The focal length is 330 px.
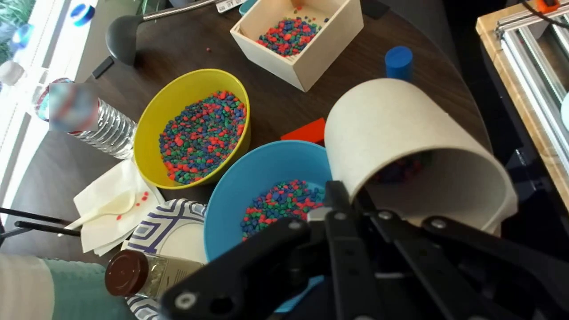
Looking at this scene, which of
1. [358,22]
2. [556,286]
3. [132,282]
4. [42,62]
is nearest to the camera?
[556,286]

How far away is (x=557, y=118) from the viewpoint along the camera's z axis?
59.1 centimetres

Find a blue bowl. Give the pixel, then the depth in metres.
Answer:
(235,177), 0.384 metres

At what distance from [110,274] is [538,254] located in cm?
35.2

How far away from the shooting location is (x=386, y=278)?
0.319ft

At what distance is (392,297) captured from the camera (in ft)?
0.288

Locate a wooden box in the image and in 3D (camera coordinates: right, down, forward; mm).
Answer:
(328, 53), at (58, -151, 452)

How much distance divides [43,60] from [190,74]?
3.322ft

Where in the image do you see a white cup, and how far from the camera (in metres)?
(382, 124), 0.153 metres

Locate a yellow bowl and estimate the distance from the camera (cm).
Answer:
[177, 93], 48.0 cm

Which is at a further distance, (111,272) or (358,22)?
(358,22)

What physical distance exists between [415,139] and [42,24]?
1.548 m

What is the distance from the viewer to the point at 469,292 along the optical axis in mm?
79

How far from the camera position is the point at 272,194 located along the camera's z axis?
0.407 metres

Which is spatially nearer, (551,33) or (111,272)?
(111,272)

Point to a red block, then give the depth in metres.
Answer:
[306,131], 0.406 metres

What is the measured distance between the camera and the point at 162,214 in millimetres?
428

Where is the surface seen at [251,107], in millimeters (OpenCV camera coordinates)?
(-53, -84, 495)

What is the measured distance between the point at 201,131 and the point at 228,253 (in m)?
0.404

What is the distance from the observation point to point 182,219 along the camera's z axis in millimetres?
436

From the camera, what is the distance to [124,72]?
2.095 feet

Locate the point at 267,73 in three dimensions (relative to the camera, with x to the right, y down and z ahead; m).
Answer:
(-0.031, -0.139, 0.510)
